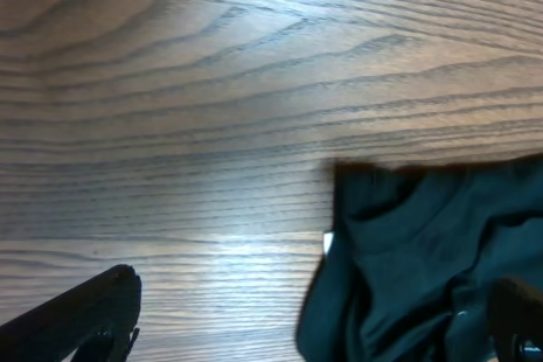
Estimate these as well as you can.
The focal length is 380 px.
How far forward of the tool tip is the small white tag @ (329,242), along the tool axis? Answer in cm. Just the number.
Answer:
11.7
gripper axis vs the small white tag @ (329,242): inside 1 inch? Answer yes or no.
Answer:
No.
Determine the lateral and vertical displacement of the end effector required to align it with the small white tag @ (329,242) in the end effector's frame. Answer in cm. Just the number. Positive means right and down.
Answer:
0.8, 8.1
